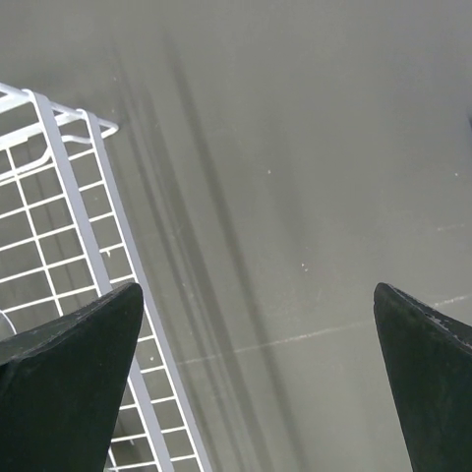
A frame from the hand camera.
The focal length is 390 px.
How far am I from the rack at column 51, row 147, measured at the fingertips?
a) 38cm
b) 18cm
c) 4cm
d) 8cm
Answer: b)
